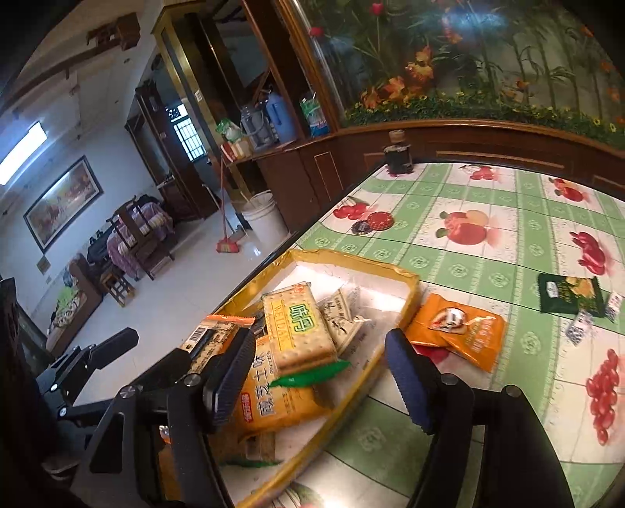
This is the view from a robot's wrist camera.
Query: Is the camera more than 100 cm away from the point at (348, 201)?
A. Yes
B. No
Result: B
